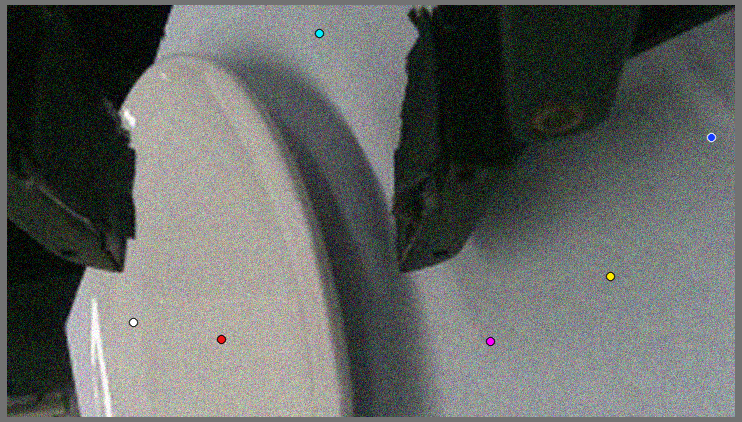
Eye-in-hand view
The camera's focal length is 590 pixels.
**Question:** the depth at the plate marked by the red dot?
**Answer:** 18.8 centimeters

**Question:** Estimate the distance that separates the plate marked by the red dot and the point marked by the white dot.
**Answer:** 7.9 centimeters

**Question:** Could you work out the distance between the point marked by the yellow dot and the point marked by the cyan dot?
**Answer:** 9.5 centimeters

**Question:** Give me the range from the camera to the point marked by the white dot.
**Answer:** 24.5 centimeters

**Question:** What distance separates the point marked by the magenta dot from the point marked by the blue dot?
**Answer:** 4.7 centimeters

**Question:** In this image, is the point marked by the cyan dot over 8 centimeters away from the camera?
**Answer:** Yes

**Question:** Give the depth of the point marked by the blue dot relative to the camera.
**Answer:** 8.1 centimeters

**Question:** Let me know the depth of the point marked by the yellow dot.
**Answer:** 9.1 centimeters

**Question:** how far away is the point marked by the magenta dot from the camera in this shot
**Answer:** 10.7 centimeters

